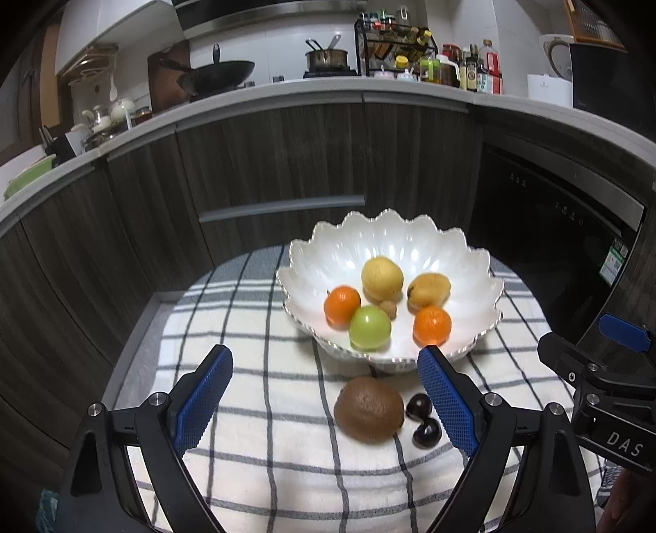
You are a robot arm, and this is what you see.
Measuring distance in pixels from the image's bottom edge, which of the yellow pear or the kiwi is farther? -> the yellow pear
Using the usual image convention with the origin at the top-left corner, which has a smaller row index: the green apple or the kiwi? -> the green apple
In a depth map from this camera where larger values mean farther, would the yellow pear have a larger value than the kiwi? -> yes
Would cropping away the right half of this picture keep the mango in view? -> no
